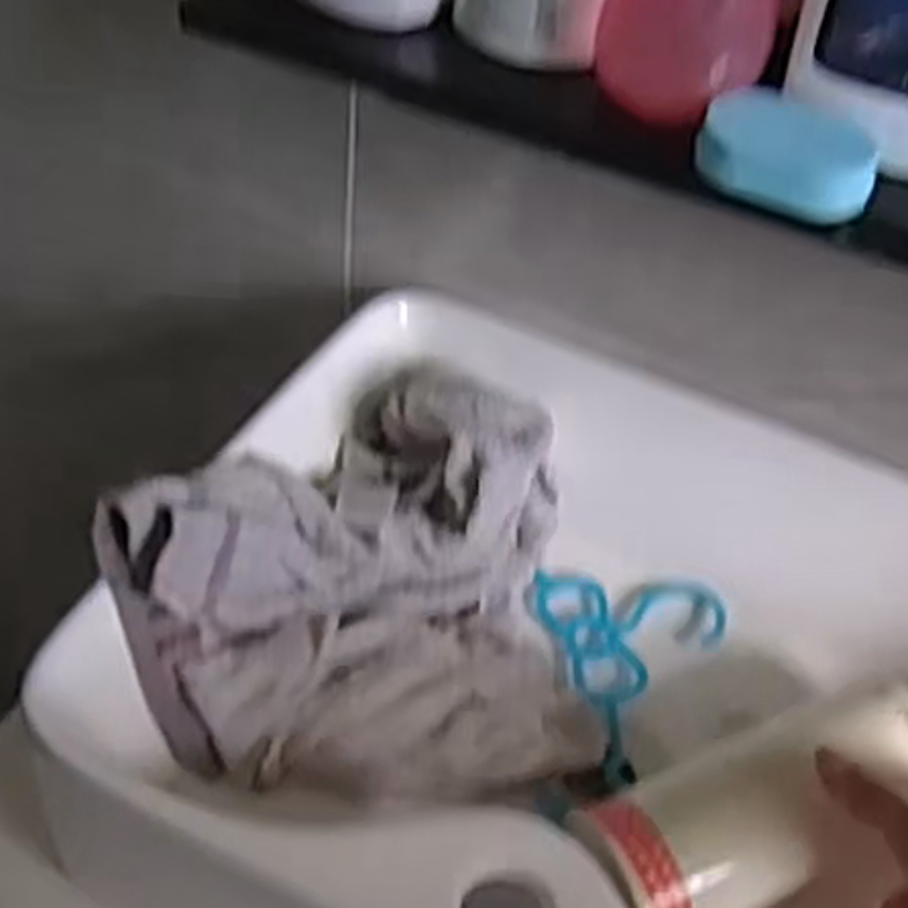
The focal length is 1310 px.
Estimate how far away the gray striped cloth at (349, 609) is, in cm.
70.6
